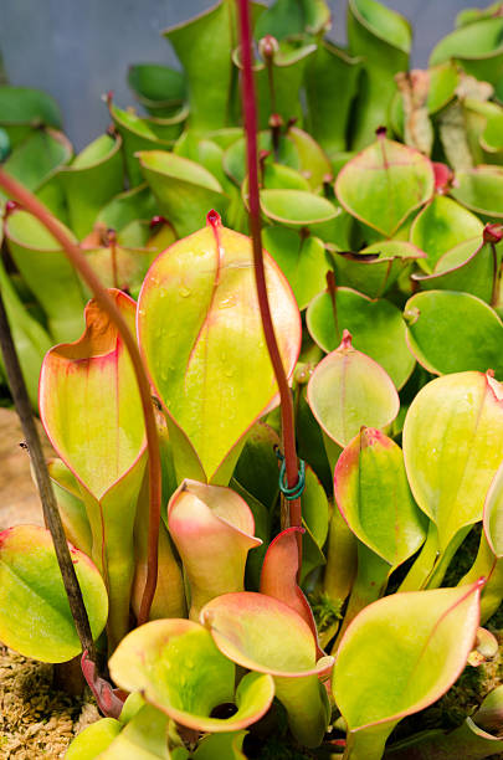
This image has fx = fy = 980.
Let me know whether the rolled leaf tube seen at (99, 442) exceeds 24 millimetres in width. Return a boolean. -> true
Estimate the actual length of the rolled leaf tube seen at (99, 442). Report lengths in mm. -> 152 millimetres
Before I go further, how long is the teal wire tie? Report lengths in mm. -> 23 millimetres
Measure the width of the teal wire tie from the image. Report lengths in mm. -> 11 millimetres
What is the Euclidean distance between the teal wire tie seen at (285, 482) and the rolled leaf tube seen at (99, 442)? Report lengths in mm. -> 86 millimetres
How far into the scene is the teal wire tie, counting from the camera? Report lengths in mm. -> 435 millimetres
